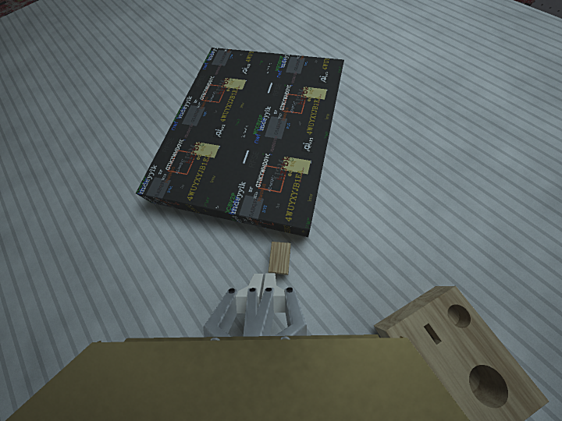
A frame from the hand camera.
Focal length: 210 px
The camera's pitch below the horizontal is 69 deg.
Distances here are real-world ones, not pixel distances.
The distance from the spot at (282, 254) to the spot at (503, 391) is 19.2 centimetres.
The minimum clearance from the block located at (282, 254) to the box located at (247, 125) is 1.3 centimetres.
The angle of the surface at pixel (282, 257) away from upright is 90 deg.
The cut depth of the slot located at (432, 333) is 1.0 centimetres.
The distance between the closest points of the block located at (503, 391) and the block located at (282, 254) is 9.0 centimetres.
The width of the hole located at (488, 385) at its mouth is 2.6 centimetres.
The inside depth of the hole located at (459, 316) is 1.2 centimetres.
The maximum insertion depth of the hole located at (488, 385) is 2.5 centimetres.
